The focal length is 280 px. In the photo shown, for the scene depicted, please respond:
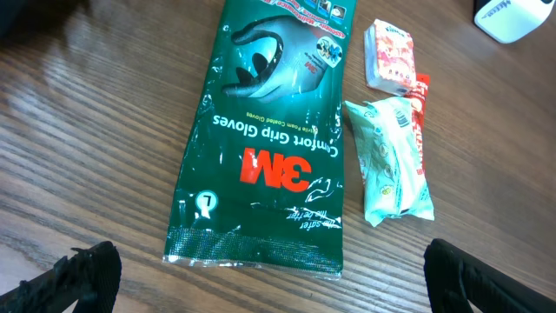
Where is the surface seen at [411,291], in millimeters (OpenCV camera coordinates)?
(128, 130, 270)

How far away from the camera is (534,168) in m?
0.40

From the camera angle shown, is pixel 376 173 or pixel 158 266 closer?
pixel 158 266

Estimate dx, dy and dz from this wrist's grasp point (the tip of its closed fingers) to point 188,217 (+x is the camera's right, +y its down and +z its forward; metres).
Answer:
(-0.063, 0.009, 0.105)

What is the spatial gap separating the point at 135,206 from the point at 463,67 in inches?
17.57

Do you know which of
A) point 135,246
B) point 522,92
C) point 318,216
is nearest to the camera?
point 135,246

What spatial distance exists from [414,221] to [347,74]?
172 mm

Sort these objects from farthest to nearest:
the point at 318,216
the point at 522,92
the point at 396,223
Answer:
the point at 522,92 > the point at 396,223 > the point at 318,216

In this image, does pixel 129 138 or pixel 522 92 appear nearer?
pixel 129 138

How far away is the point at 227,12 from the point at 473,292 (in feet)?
0.86

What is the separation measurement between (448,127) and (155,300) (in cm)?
36.5

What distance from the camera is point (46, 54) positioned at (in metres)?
0.20

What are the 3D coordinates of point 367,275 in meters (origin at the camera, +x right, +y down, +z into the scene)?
(0.082, 0.108, 0.256)

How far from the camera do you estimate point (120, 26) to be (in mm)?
226

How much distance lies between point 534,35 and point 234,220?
0.64 m

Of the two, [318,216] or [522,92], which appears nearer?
[318,216]

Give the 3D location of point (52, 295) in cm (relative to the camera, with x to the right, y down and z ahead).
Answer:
(-5.3, 3.2, 6.5)

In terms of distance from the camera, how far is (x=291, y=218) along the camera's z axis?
22.4cm

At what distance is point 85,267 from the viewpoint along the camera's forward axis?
77mm

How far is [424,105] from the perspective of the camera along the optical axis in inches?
12.77

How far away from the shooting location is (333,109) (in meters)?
0.26

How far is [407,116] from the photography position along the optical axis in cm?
27.4

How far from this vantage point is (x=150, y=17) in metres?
0.24

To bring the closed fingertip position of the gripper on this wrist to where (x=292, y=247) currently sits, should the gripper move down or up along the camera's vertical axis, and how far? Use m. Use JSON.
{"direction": "down", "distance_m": 0.037}

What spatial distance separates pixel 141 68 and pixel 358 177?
0.22m

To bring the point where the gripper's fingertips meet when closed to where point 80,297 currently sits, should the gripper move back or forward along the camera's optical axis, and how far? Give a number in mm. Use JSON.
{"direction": "back", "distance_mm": 24}

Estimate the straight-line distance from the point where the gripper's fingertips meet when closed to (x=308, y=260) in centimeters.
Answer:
13.9
